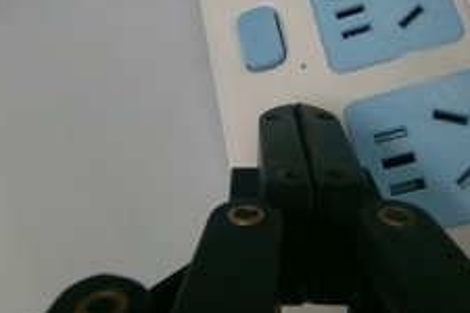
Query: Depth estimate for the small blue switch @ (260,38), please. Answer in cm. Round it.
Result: 12
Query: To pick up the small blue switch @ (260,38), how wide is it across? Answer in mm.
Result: 11
